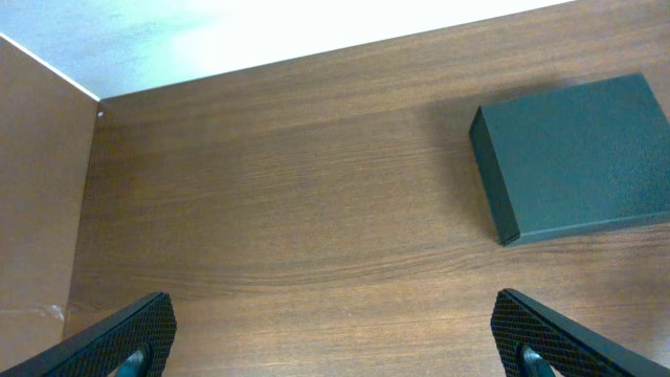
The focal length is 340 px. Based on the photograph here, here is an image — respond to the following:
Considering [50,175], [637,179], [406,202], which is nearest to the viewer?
[637,179]

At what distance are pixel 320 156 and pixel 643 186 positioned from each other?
425 millimetres

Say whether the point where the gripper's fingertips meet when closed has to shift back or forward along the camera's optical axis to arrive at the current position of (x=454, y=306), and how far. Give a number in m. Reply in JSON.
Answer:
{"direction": "forward", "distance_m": 0.368}

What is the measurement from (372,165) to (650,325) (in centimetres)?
41.1

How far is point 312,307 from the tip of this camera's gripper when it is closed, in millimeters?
427

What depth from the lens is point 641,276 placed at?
1.423ft

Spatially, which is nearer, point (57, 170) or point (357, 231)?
point (357, 231)

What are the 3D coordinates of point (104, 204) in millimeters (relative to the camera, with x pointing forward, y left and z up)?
(621, 427, -29)

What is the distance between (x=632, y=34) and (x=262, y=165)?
0.64 metres

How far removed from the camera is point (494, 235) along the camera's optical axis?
48.2cm

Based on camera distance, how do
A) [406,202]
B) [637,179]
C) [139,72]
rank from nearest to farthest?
[637,179], [406,202], [139,72]

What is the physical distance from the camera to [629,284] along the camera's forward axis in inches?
17.07

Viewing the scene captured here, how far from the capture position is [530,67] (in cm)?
55.1

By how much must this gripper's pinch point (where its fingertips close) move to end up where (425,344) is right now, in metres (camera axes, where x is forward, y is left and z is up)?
(0.360, -0.122, -0.175)

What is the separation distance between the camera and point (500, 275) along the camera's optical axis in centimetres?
46.4

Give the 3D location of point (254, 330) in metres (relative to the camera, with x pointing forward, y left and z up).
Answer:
(0.501, 0.119, -0.209)

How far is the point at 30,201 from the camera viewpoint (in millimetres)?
542

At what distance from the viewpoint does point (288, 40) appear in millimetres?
607

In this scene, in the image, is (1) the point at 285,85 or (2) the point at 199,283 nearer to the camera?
(2) the point at 199,283

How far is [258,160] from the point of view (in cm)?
59.0

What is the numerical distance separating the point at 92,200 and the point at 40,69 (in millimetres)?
244

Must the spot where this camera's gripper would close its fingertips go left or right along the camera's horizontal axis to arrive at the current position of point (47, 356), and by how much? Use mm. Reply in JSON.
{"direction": "left", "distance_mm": 50}

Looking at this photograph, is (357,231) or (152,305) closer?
(152,305)

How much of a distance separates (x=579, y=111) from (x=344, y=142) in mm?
328

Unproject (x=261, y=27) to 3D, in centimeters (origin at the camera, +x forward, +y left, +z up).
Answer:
(57.4, 12.6, 27.3)

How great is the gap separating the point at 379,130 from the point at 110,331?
0.53m

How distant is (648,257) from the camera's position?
43.9 cm
